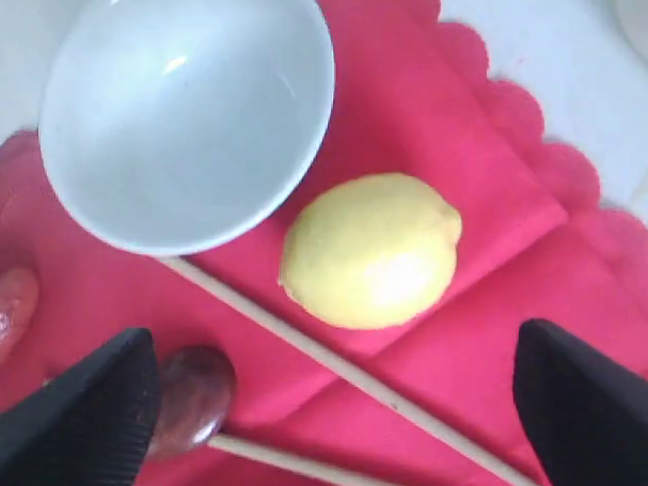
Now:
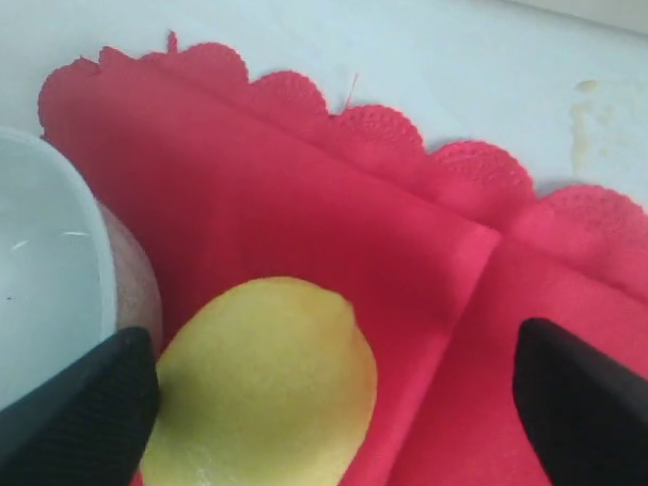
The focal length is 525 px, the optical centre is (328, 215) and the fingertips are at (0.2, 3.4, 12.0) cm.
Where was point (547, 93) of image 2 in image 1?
[640, 144]
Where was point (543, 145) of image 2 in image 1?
[620, 177]
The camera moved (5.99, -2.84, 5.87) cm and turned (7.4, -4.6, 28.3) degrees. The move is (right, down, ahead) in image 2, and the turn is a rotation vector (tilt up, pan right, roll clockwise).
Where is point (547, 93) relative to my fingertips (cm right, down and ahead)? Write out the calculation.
In image 1: (640, 144)
Lens distortion: small
Corrected for the turn = (640, 144) rotated by (-7.4, 4.6, -28.3) degrees = (631, 56)
Parallax in x = 631 - 547 = 84 px
Pixels from centre = 631 - 328 = 303 px
Depth = (focal length · move right - pixels from centre · move ahead) / parallax = (525 · 5.99 - 303 · 5.87) / 84 = (3144.75 - 1778.61) / 84 = 1366.14 / 84 = 16.3 cm
Right of the camera = (x - centre x) · depth / focal length = (547 - 328) · 16.3 / 525 = 6.8 cm
Down from the camera = (y - centre y) · depth / focal length = (93 - 215) · 16.3 / 525 = -3.8 cm
From the fingertips = (right, down, depth) - fingertips = (6.8, -3.8, 16.3) - (0.2, 3.4, 12.0) = (6.6, -7.2, 4.3) cm
Between the fingers? no
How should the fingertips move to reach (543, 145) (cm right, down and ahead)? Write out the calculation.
In image 1: (620, 177)
Lens distortion: small
Corrected for the turn = (620, 177) rotated by (-7.4, 4.6, -28.3) degrees = (631, 94)
Parallax in x = 631 - 543 = 88 px
Pixels from centre = 631 - 328 = 303 px
Depth = (focal length · move right - pixels from centre · move ahead) / parallax = (525 · 5.99 - 303 · 5.87) / 88 = (3144.75 - 1778.61) / 88 = 1366.14 / 88 = 15.5 cm
Right of the camera = (x - centre x) · depth / focal length = (543 - 328) · 15.5 / 525 = 6.3 cm
Down from the camera = (y - centre y) · depth / focal length = (145 - 215) · 15.5 / 525 = -2.1 cm
From the fingertips = (right, down, depth) - fingertips = (6.3, -2.1, 15.5) - (0.2, 3.4, 12.0) = (6.1, -5.5, 3.5) cm
Between the fingers? no
